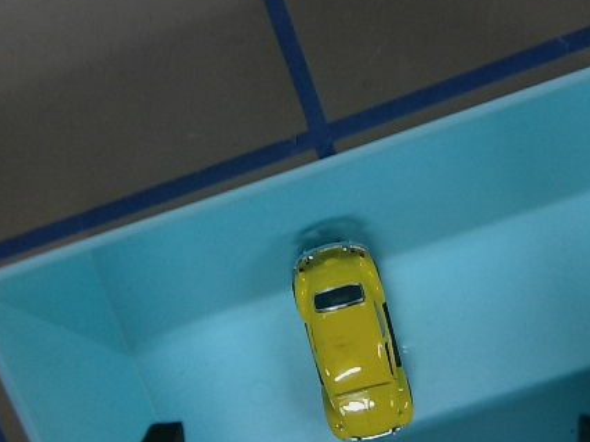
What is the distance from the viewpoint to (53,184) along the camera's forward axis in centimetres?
37.5

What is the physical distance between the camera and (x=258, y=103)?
35.7 cm

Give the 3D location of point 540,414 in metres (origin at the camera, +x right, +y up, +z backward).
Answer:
(0.146, -0.115, -0.375)

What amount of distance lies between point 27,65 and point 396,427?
286 millimetres

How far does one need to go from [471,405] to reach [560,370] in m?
0.06

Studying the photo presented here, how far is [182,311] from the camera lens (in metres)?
0.38

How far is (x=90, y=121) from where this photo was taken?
36.7 centimetres

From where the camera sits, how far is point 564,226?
353 millimetres

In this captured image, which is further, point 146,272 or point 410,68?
point 146,272

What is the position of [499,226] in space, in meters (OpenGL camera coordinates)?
(0.115, -0.003, -0.354)

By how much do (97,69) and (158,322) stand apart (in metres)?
0.15

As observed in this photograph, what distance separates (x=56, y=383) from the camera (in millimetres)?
308

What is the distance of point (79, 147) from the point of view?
37.0 cm

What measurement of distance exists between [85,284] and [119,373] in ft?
0.17

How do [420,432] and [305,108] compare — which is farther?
[420,432]

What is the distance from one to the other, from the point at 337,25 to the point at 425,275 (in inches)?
5.83

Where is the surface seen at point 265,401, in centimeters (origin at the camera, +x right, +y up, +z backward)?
(-1.7, -10.7, -38.6)

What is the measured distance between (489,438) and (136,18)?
1.039 feet

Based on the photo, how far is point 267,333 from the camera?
37.6 cm

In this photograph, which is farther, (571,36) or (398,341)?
(398,341)

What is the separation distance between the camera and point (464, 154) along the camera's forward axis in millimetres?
349
